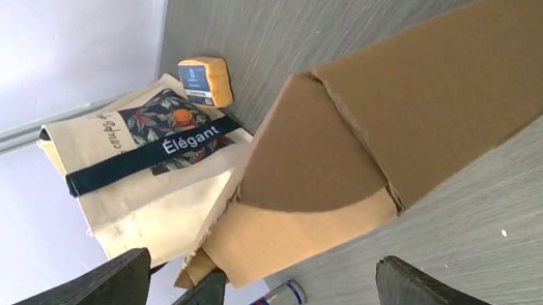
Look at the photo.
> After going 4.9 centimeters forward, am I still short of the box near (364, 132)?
no
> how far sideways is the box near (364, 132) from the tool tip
0.036 meters to the right
